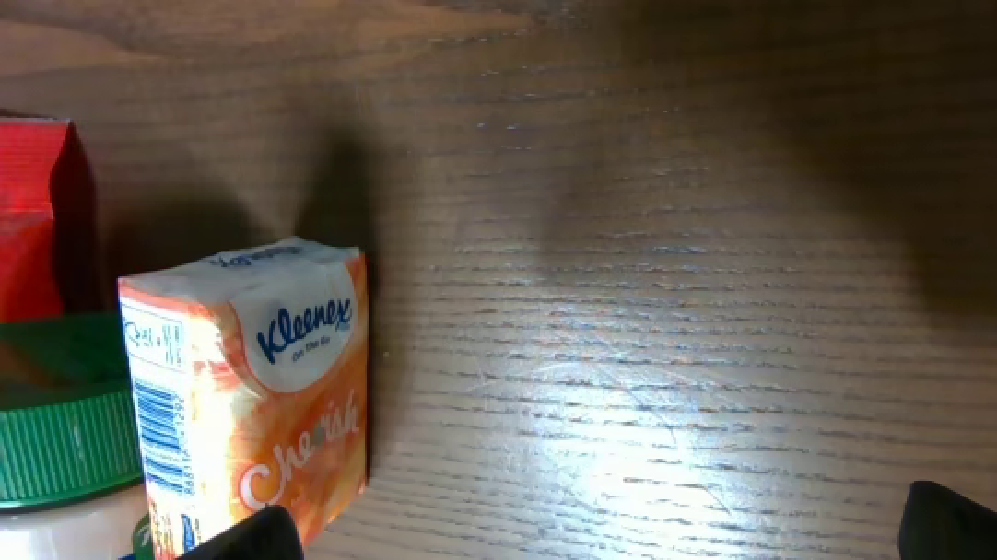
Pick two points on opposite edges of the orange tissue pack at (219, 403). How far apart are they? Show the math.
True size ≈ 5.1 cm
Endpoints: (135, 414), (367, 384)
Size in the image = √((367 − 135)² + (414 − 384)²) = 234 px
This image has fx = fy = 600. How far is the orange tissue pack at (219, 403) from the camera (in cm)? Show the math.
Depth = focal length × true size ÷ size in the image = 600 × 5.1 ÷ 234 = 13.1 cm
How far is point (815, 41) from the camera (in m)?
0.117
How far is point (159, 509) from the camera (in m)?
0.129
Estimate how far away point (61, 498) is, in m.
0.129
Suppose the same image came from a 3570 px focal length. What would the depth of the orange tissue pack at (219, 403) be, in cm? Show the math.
Depth = focal length × true size ÷ size in the image = 3570 × 5.1 ÷ 234 = 77.8 cm
